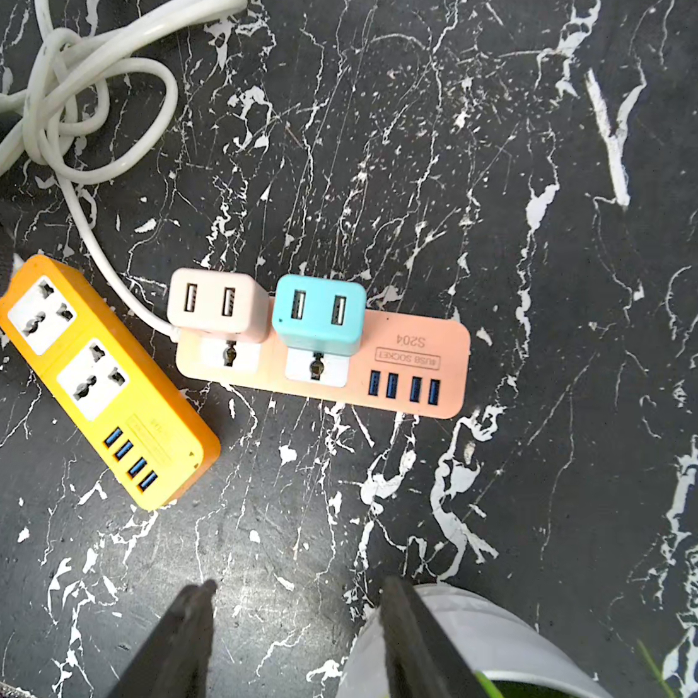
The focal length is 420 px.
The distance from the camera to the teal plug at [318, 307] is 186 mm.
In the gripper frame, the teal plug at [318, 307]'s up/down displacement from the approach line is 25 mm up.
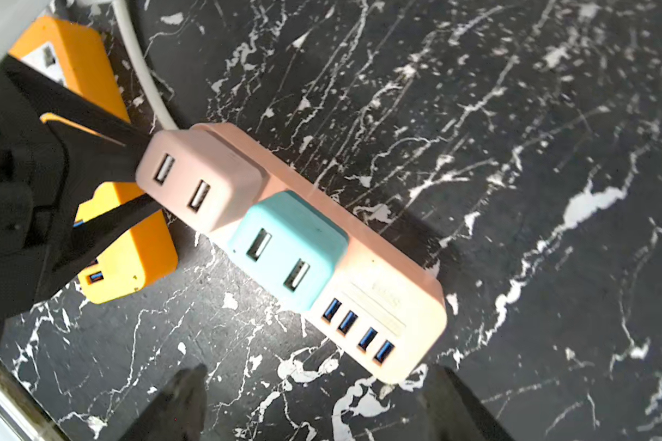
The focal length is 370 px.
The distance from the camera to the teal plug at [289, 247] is 147 mm.
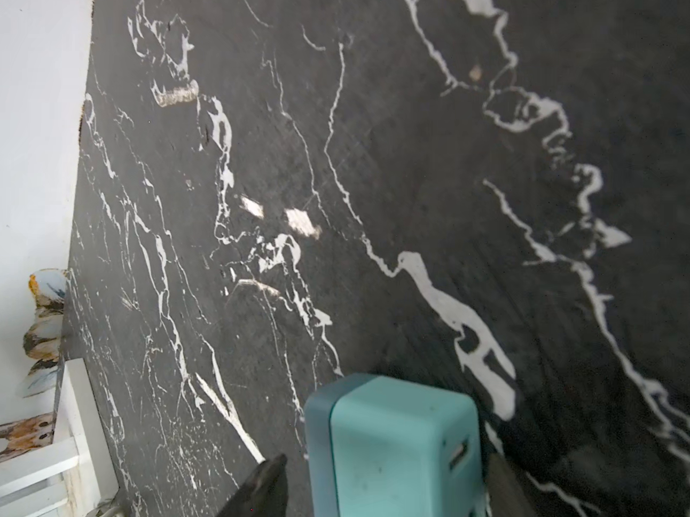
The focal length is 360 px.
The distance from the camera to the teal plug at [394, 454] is 88 mm.
